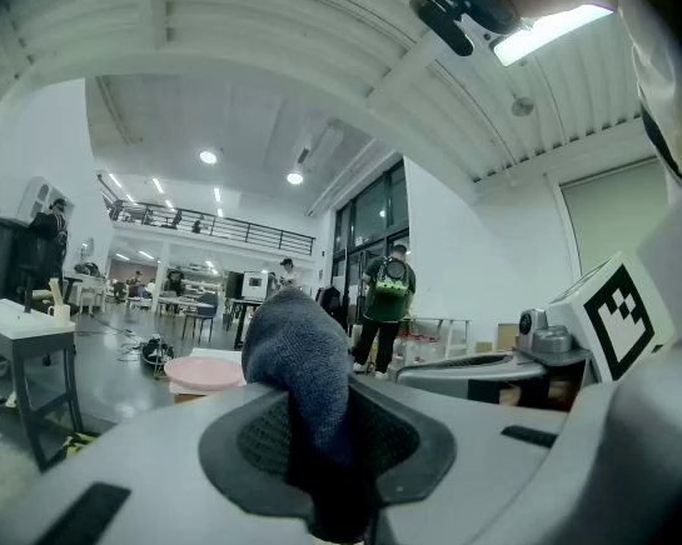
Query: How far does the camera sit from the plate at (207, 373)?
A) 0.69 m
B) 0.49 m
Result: B
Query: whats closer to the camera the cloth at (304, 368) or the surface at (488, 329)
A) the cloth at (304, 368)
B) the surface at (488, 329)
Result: A
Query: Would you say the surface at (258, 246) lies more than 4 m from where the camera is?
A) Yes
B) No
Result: A
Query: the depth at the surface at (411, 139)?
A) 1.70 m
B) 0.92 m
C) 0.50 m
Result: A
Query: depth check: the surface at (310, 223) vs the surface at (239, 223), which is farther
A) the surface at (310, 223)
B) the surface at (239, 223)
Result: A
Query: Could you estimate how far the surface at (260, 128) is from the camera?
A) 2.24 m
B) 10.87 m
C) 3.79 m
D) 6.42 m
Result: C
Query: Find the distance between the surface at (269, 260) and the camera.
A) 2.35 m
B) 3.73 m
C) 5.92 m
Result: C
